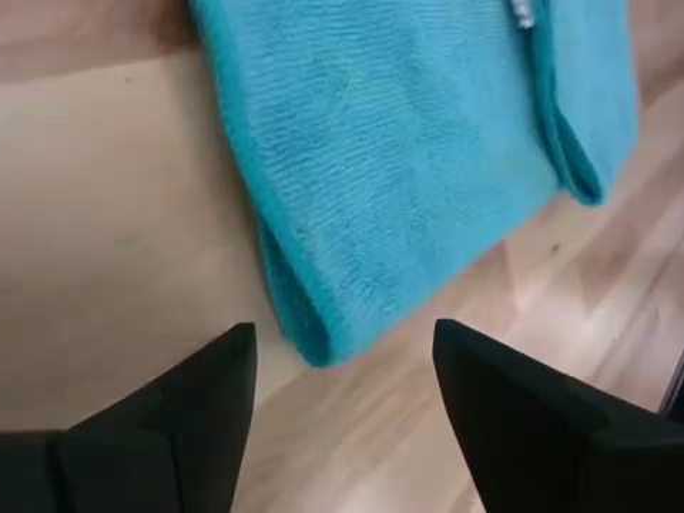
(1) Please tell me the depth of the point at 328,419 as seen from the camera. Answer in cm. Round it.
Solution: 14 centimeters
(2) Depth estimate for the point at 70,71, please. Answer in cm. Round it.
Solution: 9 centimeters
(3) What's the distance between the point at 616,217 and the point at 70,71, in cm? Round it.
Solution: 33 centimeters
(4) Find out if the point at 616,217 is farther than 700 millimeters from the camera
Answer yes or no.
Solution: No
